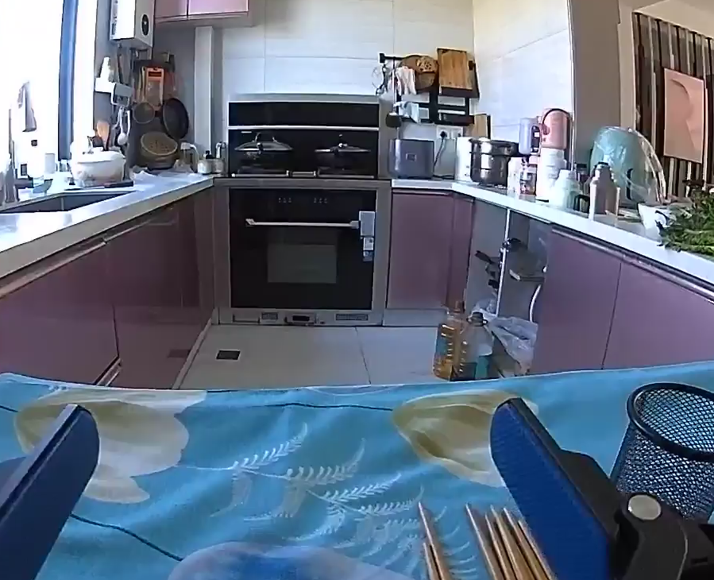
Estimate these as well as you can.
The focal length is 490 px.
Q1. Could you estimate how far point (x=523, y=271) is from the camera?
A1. About 182 centimetres.

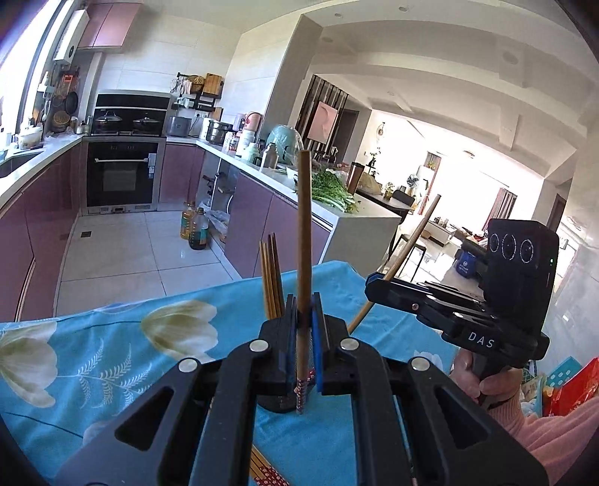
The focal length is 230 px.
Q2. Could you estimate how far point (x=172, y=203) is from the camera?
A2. About 216 centimetres.

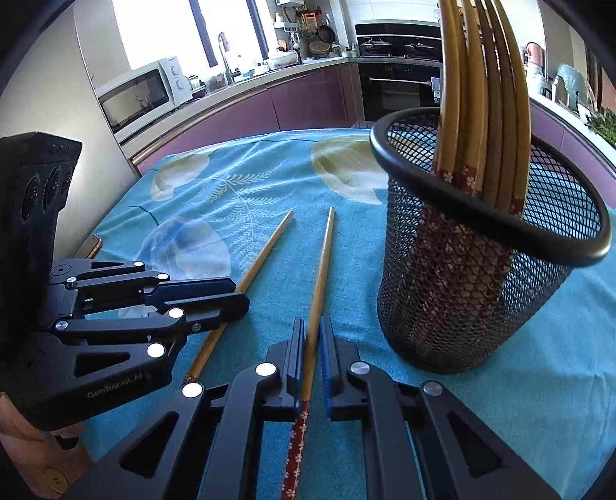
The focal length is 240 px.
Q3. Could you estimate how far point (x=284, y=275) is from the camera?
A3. About 16 centimetres.

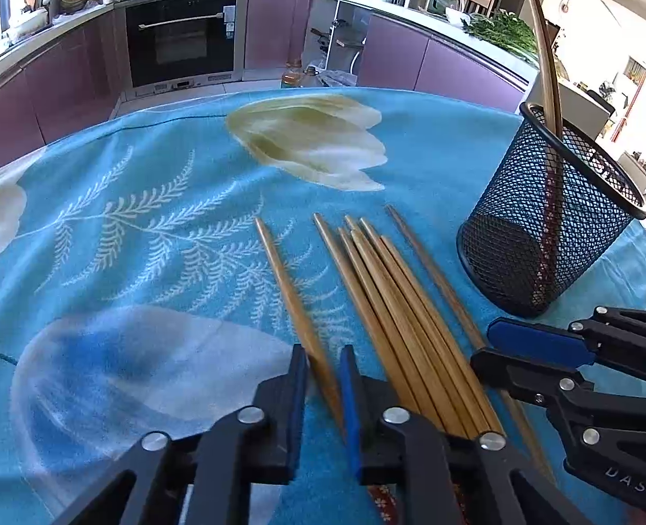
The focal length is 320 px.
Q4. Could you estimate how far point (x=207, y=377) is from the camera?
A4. About 11 centimetres.

